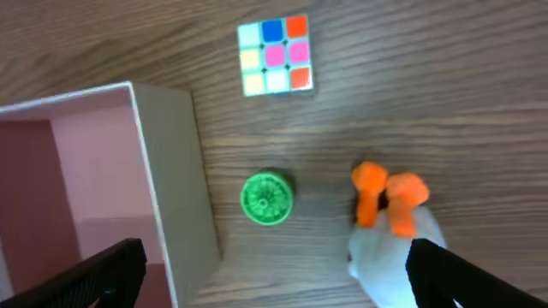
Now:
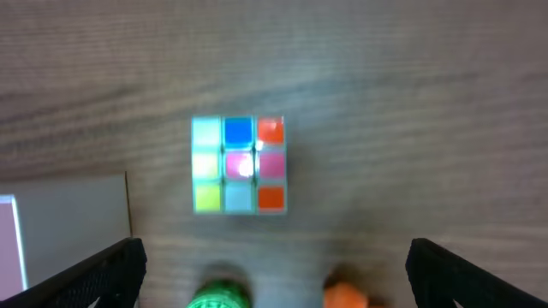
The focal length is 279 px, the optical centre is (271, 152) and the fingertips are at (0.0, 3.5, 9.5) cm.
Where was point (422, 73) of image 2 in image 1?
out of view
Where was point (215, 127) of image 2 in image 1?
[255, 28]
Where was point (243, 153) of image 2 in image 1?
[278, 45]
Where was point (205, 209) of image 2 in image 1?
[253, 92]
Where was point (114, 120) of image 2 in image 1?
[180, 50]
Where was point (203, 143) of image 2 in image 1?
[247, 42]
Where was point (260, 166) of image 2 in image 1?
[290, 53]
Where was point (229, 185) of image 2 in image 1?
[269, 71]
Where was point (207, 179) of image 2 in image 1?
[252, 69]
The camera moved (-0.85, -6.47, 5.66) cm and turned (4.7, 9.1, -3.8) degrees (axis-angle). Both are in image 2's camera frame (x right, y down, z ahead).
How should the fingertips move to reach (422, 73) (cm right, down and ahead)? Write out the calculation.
Same point in image 1: out of view, so can't triangulate
Depth by eye: about 20.7 cm
Right of the camera: about 11.3 cm
Down from the camera: about -6.0 cm
From the fingertips = (right, down, depth) - fingertips = (11.3, -6.0, 20.7) - (0.0, 3.5, 9.5) = (11.3, -9.5, 11.2) cm
Would the fingertips close on that exact spot? no
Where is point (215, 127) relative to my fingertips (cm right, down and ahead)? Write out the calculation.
Same point in image 1: (255, 28)
Lens distortion: small
With the camera's turn undone = (255, 28) rotated by (-4.7, -9.1, 3.8) degrees = (219, 50)
Shift in y = 50 - 127 = -77 px
Pixels from centre = 50 - 152 = -102 px
Depth = (focal length * move down - pixels from centre * move ahead) / shift = (279 * (-6.47) - (-102) * 5.66) / (-77) = (-1805.13 - (-577.32)) / (-77) = -1227.81 / (-77) = 15.9 cm
Right of the camera = (x - centre x) * depth / focal length = (215 - 271) * 15.9 / 279 = -3.2 cm
Down from the camera = (y - centre y) * depth / focal length = (127 - 152) * 15.9 / 279 = -1.4 cm
From the fingertips = (right, down, depth) - fingertips = (-3.2, -1.4, 15.9) - (0.0, 3.5, 9.5) = (-3.2, -4.9, 6.4) cm
Would the fingertips close on that exact spot? no
